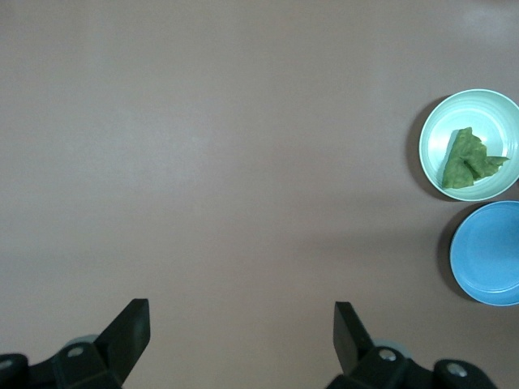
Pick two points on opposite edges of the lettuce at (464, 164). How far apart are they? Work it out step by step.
Real size ≈ 10.1 cm
Edges: (445, 188), (482, 143)
Size in pixels = sqrt((482 - 445)^2 + (188 - 143)^2) = 58 px
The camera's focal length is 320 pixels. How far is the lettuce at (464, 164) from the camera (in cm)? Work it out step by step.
Depth = focal length * real size / size in pixels = 320 * 10.1 / 58 = 55.7 cm
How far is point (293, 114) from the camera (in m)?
0.577
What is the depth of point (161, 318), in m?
0.611
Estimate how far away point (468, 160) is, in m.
0.560
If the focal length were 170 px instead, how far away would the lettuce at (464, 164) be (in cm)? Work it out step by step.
Depth = focal length * real size / size in pixels = 170 * 10.1 / 58 = 29.6 cm
